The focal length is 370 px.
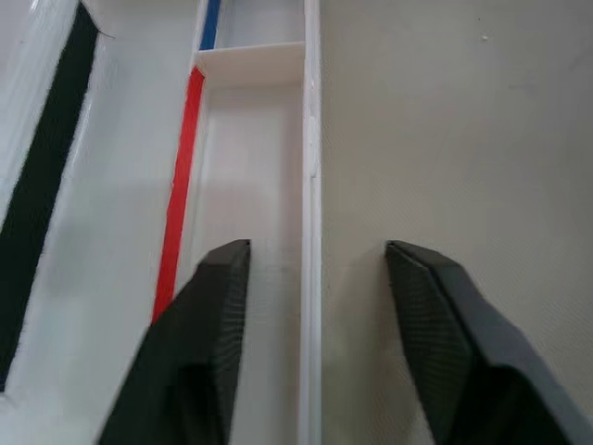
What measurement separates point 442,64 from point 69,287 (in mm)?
138

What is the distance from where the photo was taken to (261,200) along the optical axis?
111 mm

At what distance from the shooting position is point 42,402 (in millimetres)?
99

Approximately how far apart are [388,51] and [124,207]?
0.102 meters

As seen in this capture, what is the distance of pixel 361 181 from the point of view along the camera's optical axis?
10.9 centimetres

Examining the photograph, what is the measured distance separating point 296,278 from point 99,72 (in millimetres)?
108

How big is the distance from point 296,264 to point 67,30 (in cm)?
11.3

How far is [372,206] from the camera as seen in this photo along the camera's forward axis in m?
0.106

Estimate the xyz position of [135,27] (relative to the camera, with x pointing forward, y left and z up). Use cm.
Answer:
(13.9, 6.2, 7.6)

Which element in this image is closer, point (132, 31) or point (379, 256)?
point (379, 256)

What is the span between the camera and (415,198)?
10.5 centimetres

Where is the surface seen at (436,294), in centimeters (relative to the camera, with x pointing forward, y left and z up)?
(7.2, -2.8, -1.4)

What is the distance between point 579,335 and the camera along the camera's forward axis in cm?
8.7

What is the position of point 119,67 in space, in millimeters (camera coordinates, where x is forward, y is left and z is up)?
(135, 66, 59)

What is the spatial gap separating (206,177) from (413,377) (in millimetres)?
82

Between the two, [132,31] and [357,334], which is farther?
[132,31]

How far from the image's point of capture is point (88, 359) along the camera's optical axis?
10.1 cm

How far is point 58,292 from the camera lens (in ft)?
0.358

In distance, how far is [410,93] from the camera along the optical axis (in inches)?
4.63

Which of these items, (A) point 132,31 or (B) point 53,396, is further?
(A) point 132,31
